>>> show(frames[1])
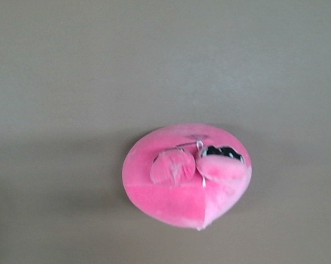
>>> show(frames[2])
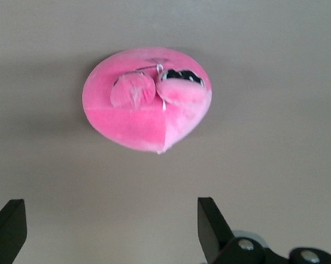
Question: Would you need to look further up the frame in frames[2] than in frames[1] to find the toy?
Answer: Yes

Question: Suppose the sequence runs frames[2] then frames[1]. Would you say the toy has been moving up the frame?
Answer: No

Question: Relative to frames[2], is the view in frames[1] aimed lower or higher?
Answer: Higher

